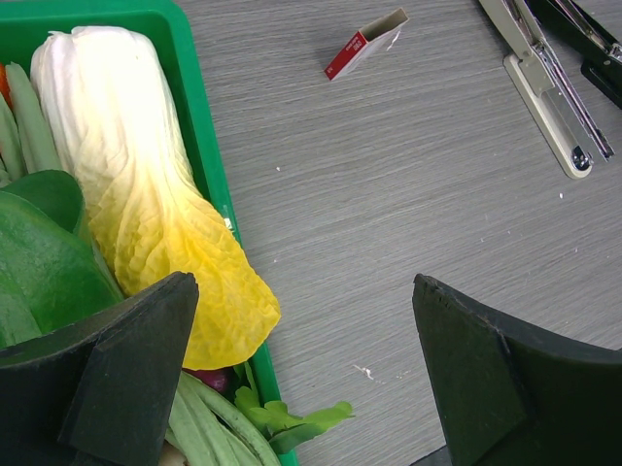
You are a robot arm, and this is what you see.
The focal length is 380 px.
Query: How far must the arm move sideways so the gripper is aligned with the black stapler at pixel x=565, y=18? [cm]
Result: Right: 25.5cm
Query: How far must the arm move sideways so the gripper is aligned with the box at pixel x=370, y=38? [cm]
Result: Right: 4.6cm
Query: Determine if the end effector, advanced 42cm along its pointing direction, would still be short of the box at pixel x=370, y=38.
Result: Nope
Query: Project the fingertip-to-black stapler at pixel x=565, y=18 vector onto the approach axis: how long is it? [cm]
Result: 31.8cm
